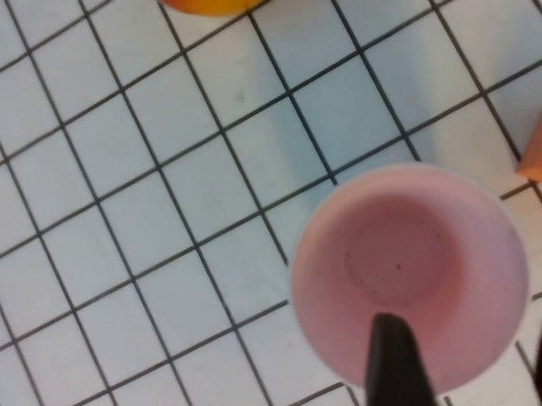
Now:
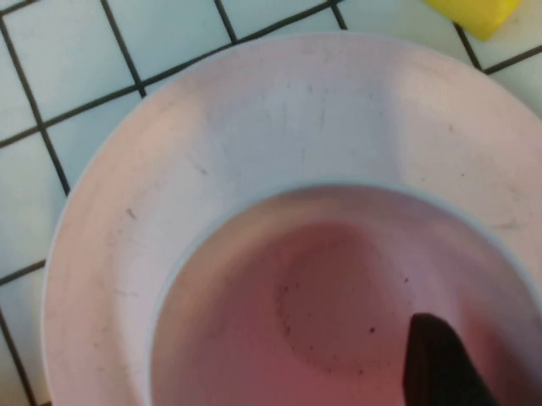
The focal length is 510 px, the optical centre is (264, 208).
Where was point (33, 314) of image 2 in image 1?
out of view
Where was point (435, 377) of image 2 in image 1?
on the gripper
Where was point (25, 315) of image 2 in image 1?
out of view
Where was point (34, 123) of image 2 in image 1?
out of view
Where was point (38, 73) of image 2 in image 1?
out of view
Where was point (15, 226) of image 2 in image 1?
out of view
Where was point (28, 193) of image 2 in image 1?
out of view
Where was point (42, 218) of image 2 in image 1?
out of view
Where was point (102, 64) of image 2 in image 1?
out of view
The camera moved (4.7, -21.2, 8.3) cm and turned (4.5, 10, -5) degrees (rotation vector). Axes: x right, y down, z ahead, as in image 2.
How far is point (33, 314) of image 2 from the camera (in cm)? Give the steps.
In image 1: out of view, so can't triangulate
Depth by eye ≈ 19.5 cm
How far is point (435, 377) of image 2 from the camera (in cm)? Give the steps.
In image 1: it moves with the camera, so can't triangulate
Depth by eye ≈ 8.4 cm
